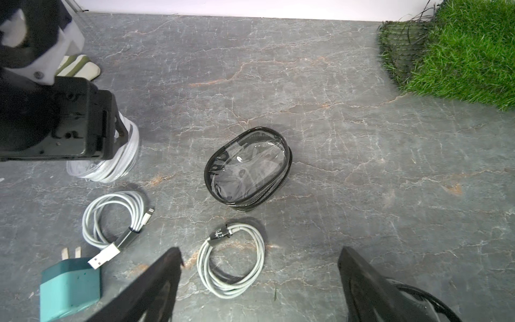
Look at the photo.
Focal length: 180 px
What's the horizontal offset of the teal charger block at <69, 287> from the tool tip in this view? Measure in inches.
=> Left: 7.4 in.
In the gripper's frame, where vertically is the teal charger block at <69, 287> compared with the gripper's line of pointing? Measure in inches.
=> Down: 3.9 in.
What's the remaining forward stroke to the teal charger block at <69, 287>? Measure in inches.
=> 1.6 in.
